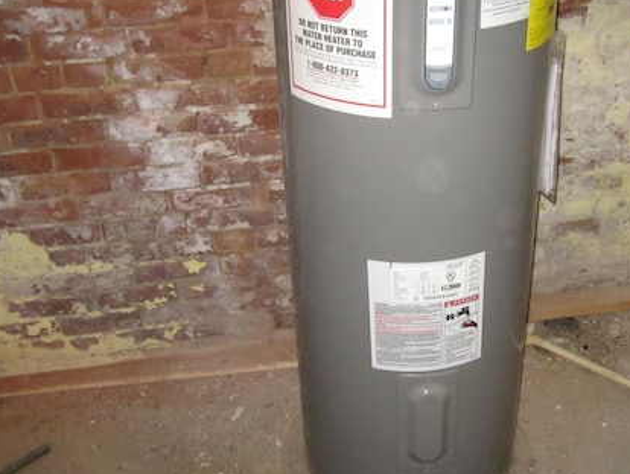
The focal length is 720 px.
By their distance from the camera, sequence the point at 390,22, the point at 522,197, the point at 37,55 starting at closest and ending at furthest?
the point at 390,22 < the point at 522,197 < the point at 37,55

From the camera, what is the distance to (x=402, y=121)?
1.12 metres

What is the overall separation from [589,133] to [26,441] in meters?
1.72

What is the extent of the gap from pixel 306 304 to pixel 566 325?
42.8 inches

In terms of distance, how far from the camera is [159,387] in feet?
6.83

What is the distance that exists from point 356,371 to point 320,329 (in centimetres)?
11

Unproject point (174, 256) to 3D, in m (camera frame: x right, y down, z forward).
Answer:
(-0.37, 0.05, 1.97)

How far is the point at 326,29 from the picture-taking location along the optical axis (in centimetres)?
110

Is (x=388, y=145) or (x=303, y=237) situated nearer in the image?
(x=388, y=145)

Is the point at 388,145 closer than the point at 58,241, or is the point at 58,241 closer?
the point at 388,145

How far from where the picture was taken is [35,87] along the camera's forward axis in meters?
1.69

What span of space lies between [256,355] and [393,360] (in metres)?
0.82

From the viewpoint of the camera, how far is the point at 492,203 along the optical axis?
4.02ft

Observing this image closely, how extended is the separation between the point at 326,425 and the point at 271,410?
0.44 metres

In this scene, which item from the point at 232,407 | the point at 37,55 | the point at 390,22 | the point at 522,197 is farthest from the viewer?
the point at 232,407

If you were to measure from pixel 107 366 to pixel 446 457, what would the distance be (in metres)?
1.06

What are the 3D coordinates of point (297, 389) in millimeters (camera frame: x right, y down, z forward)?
(-46, 427, 2050)

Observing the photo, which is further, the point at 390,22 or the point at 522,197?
the point at 522,197

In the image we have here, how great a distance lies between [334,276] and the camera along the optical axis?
1.34 m

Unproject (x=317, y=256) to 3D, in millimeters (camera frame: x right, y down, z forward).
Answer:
(5, 37, 1352)

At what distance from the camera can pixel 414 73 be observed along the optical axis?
1.07 meters

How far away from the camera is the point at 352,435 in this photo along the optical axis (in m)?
1.53

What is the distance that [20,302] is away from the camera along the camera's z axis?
200 cm
